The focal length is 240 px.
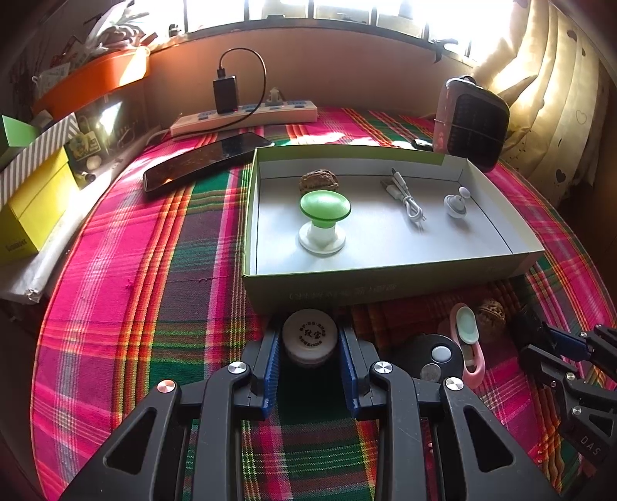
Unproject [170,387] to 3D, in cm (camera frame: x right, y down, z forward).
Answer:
(-4.8, 4.4, 6.4)

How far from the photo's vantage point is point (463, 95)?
19.9cm

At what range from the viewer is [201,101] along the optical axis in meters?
0.408

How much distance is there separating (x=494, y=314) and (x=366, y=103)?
53.3 centimetres

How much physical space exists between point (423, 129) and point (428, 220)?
0.337 metres

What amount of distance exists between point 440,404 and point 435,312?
8.5 centimetres

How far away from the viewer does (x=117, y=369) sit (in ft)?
0.332

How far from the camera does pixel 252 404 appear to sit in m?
0.065

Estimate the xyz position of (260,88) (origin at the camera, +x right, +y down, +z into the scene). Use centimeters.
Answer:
(-10.6, -38.2, 41.2)

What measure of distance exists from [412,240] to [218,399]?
0.167 meters

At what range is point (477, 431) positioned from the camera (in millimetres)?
45

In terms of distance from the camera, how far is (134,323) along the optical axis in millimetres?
123

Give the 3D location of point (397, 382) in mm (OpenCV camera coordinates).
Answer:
(30, 40, 69)

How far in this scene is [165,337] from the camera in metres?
0.120

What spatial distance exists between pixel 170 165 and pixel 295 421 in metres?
0.287

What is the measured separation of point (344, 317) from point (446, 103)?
0.306 m

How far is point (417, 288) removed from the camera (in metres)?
0.131

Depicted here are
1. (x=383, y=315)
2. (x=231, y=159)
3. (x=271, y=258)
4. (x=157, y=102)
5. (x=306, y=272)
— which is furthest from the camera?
(x=157, y=102)

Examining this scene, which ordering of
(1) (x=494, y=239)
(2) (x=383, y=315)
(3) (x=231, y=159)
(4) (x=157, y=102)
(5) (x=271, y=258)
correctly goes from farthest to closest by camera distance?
(4) (x=157, y=102) > (3) (x=231, y=159) > (1) (x=494, y=239) > (5) (x=271, y=258) > (2) (x=383, y=315)

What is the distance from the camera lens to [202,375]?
0.354 ft

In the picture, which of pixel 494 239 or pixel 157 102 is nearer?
pixel 494 239

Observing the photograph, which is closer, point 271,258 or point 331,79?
point 271,258
